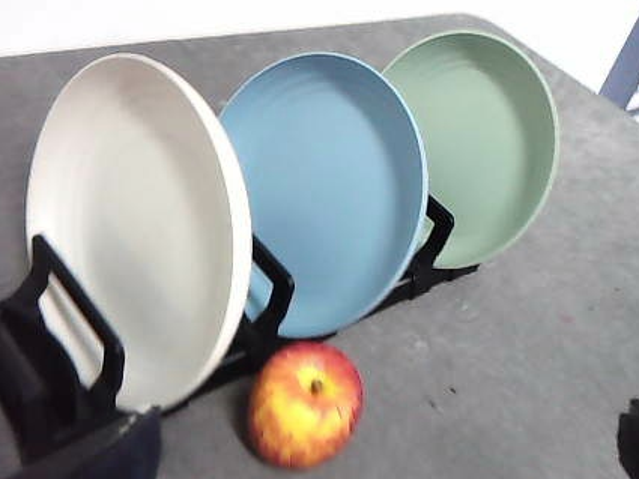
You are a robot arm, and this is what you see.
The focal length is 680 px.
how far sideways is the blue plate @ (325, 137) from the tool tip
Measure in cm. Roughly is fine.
left 5
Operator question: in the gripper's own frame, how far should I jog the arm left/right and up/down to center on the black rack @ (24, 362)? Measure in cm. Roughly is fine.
left 20, then down 9
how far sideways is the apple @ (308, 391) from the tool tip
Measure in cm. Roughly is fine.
left 5
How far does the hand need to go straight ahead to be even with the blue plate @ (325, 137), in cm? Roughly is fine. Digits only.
40
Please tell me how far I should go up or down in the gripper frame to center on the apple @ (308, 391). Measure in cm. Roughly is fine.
down 13
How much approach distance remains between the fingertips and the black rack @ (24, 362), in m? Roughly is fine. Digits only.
0.21
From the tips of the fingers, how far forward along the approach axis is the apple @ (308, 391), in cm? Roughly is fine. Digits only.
25
